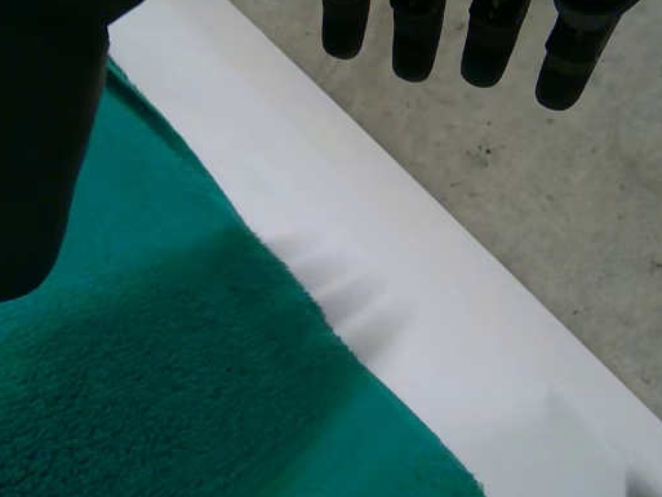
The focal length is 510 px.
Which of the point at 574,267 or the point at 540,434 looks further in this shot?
the point at 574,267

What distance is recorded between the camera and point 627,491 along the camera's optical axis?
1.105 feet

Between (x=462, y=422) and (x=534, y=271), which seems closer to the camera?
(x=462, y=422)

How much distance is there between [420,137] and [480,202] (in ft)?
0.33

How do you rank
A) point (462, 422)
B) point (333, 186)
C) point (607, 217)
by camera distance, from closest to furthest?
point (462, 422) < point (333, 186) < point (607, 217)

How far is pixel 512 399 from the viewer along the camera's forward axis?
1.090ft

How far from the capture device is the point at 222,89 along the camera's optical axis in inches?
16.55

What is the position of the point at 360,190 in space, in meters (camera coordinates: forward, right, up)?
(0.436, 0.025, 0.049)

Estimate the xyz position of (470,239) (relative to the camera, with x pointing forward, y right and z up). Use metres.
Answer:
(0.553, 0.151, 0.010)

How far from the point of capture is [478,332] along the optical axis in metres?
0.38

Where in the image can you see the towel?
(109, 444)

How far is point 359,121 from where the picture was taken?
61.2 centimetres

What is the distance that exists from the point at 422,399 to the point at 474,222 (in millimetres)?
337

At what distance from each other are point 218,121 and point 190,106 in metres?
0.02

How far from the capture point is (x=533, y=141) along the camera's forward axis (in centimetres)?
52.9

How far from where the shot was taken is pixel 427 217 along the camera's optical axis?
0.51 meters

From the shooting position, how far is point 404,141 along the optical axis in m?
0.59

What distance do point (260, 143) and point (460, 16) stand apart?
296 millimetres
